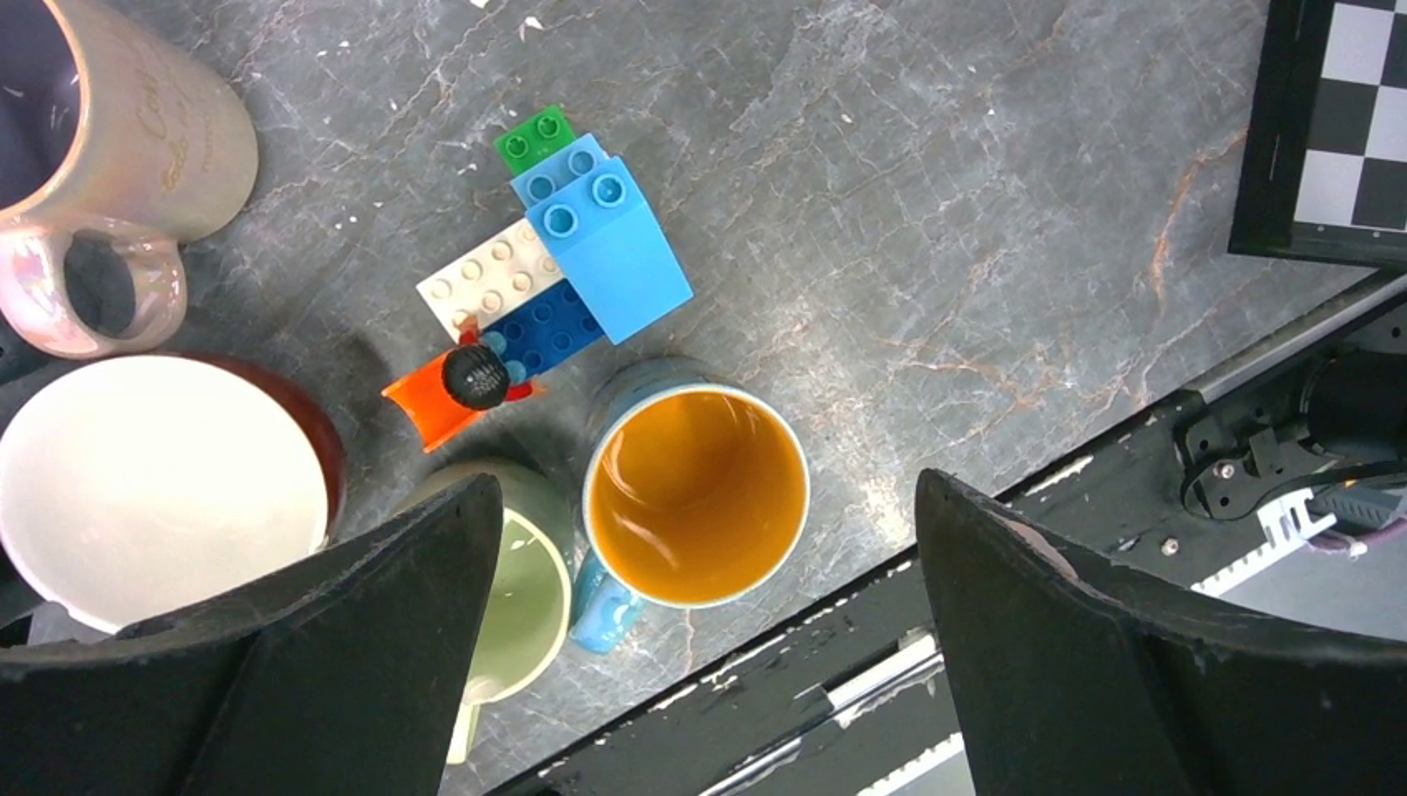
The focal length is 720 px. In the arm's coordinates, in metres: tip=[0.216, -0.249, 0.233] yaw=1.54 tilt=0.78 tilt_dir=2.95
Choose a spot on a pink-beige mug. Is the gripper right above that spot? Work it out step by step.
Pink-beige mug: at (130, 153)
Where the gripper would land: (642, 388)
Error right in the image ≈ -0.172 m
Error up in the image ≈ 0.091 m
Image right, in the arm's axes = (cos(yaw), sin(yaw)) = (cos(1.54), sin(1.54)) = (0.031, 1.000)
Image up, in the arm's axes = (-sin(yaw), cos(yaw)) = (-1.000, 0.031)
Move = error right * image right + error up * image up = -0.172 * (0.031, 1.000) + 0.091 * (-1.000, 0.031) = (-0.096, -0.169) m
Goal = tip + move = (0.216, -0.249) + (-0.096, -0.169) = (0.120, -0.418) m
Length of the move = sqrt((-0.096)^2 + (-0.169)^2) = 0.194 m
Lined up (within 0.02 m)? 0.194 >= 0.02, so no
